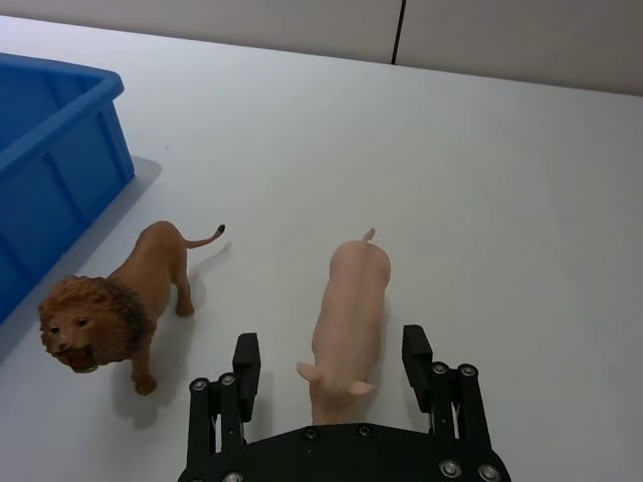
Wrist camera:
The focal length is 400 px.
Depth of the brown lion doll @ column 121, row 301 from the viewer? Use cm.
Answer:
around 14 centimetres
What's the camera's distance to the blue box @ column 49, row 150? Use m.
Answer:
around 0.20 metres
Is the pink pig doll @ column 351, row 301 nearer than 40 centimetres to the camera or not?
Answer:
yes
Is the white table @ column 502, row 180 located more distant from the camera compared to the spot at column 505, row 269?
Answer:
yes
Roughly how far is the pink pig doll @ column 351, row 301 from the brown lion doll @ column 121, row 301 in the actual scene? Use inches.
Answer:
around 3 inches
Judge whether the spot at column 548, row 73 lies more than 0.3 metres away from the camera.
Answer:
yes
